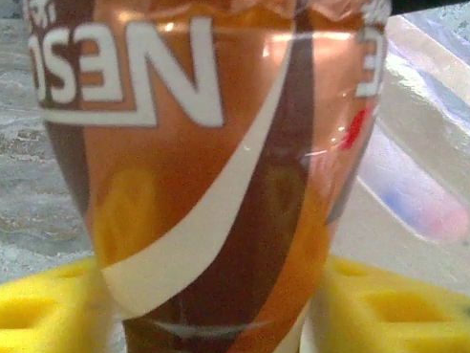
vertical error from the gripper axis to the brown-labelled bottle at pixel (x=207, y=143), wrist view ... 5 centimeters up
